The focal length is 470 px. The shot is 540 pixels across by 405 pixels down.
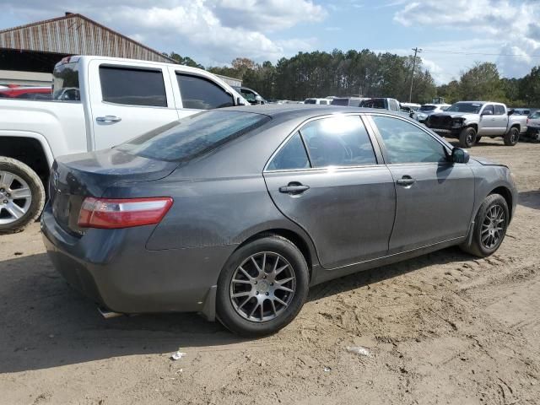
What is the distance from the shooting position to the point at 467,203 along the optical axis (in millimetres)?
4582

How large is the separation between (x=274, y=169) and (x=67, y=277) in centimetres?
155

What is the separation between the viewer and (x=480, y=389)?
2832 millimetres

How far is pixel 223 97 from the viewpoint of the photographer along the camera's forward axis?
6.70 meters

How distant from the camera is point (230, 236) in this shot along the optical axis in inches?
117

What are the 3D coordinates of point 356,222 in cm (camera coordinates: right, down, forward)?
(67, 15, 367)

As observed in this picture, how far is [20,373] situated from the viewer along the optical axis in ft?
9.27

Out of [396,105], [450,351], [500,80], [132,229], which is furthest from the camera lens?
[500,80]

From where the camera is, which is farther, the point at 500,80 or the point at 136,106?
the point at 500,80

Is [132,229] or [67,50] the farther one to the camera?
[67,50]

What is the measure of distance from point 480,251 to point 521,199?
4383 millimetres

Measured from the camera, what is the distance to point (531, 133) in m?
22.5

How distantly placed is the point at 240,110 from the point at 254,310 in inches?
66.6

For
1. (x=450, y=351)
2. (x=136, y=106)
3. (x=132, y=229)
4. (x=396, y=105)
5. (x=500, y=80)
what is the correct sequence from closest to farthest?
1. (x=132, y=229)
2. (x=450, y=351)
3. (x=136, y=106)
4. (x=396, y=105)
5. (x=500, y=80)

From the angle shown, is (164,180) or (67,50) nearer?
(164,180)

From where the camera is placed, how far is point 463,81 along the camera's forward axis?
68.1 m

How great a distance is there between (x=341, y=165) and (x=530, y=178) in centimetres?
934

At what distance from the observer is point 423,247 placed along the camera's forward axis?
169 inches

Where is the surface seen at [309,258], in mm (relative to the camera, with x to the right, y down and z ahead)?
(290, 415, 3482)

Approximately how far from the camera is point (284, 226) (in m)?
3.22

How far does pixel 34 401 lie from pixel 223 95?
16.1 feet

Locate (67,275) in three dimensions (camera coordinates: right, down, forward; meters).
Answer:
(-1.32, 0.47, 3.06)

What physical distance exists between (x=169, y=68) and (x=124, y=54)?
22.1 m
